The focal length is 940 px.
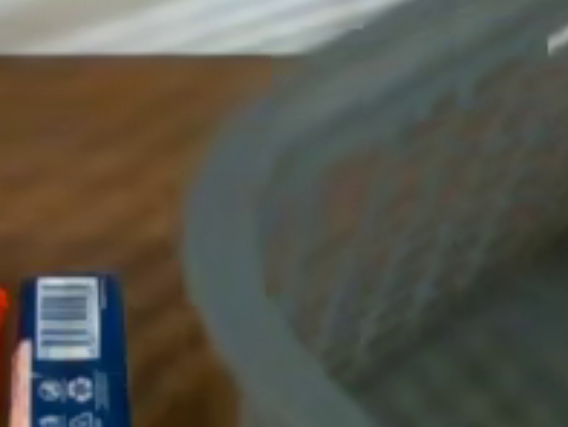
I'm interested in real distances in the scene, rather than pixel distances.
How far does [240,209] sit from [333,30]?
16.92 inches

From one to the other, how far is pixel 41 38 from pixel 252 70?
148 millimetres

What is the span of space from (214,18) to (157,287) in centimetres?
19.7

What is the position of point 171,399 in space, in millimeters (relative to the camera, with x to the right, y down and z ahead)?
(-63, 104, 519)

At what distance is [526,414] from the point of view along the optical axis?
524 millimetres

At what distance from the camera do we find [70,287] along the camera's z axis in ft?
1.519

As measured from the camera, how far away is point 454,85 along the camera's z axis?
319mm

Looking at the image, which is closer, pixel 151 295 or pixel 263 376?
pixel 263 376

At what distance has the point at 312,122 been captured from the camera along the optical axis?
0.282m

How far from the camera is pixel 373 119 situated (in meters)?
0.295

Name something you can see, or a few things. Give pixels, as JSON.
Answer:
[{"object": "basket", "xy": [376, 416]}]

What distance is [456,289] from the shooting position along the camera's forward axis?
0.539 metres

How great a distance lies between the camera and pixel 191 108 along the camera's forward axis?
64.1cm

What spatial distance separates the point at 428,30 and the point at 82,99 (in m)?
0.370

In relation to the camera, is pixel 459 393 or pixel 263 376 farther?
pixel 459 393

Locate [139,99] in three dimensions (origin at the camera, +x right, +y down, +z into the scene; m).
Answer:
(-0.099, -0.077, 0.637)

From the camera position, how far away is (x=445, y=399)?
52.0cm
